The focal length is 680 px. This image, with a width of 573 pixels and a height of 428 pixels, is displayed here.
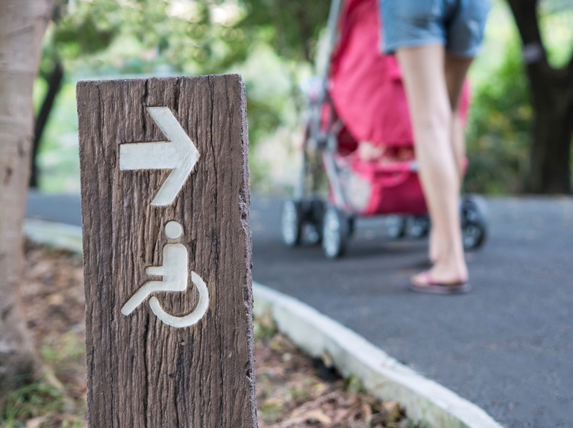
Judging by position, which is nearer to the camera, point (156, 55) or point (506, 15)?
point (156, 55)

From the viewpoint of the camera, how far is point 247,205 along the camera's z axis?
54.2 inches

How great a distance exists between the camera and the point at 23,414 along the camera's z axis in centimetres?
218

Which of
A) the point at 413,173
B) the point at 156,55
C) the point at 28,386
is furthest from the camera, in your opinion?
the point at 156,55

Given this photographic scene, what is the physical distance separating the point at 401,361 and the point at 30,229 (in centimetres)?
427

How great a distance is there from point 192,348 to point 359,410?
91 centimetres

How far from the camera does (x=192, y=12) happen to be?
18.7 feet

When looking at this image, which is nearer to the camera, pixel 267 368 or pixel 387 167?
pixel 267 368

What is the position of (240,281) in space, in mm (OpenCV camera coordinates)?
(-92, 134, 1354)

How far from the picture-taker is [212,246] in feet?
4.43

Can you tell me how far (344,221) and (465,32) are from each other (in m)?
1.45

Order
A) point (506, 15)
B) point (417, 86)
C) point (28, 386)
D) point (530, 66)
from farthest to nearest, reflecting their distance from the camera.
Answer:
point (506, 15) > point (530, 66) > point (417, 86) > point (28, 386)

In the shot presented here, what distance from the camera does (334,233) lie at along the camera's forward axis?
4.39m

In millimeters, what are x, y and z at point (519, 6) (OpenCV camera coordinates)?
(3603, -3223, 10585)

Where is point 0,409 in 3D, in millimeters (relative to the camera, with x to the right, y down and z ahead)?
(-909, 622, 2165)

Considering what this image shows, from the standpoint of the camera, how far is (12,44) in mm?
2099

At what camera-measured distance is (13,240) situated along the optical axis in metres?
2.21

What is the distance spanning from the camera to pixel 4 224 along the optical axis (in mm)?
2174

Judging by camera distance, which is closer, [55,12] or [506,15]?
[55,12]

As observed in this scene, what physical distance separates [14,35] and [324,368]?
153 centimetres

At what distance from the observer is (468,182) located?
12312mm

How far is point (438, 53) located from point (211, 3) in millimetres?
2518

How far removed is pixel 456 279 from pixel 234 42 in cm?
531
